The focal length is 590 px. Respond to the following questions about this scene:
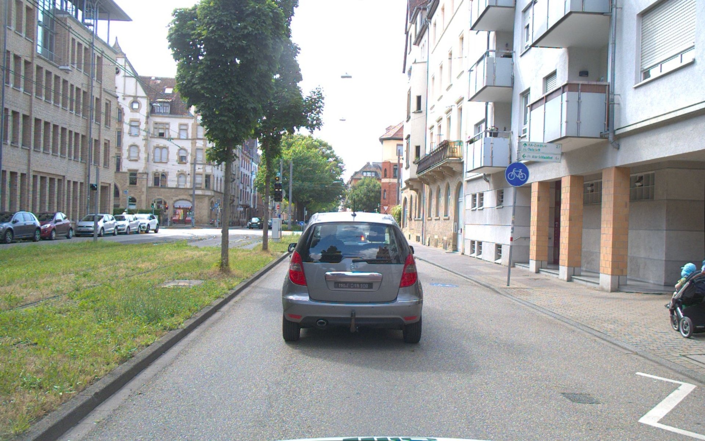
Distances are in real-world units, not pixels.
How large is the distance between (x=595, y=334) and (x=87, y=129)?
45986 millimetres

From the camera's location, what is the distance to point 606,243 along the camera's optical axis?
46.8 ft

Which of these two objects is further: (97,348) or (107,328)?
(107,328)

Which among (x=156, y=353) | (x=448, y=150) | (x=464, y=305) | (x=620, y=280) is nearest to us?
(x=156, y=353)

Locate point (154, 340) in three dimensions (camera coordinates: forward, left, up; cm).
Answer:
(691, 237, -137)

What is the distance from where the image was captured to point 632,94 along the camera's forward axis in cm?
1322

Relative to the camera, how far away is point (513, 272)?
18866mm

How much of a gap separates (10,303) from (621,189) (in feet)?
41.5

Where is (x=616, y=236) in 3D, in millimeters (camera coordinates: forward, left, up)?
(13922, -6058, -446)

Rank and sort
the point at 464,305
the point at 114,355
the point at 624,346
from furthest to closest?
the point at 464,305 > the point at 624,346 > the point at 114,355

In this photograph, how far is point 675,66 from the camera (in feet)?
38.8

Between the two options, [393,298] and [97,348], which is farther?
[393,298]

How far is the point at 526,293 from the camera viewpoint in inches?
548

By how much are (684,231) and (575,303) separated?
4170 mm

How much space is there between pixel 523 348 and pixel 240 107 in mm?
8883

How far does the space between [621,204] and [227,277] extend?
940cm

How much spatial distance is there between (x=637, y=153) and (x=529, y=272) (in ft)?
23.3

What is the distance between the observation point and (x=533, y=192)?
19.5 metres

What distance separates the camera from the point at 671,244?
46.0 ft

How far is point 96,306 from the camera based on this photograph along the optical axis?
9047 mm

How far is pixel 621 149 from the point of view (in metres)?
13.7

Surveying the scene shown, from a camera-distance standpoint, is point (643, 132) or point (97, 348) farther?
point (643, 132)

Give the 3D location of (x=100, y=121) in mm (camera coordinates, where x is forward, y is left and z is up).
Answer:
(49293, 21462, 7544)
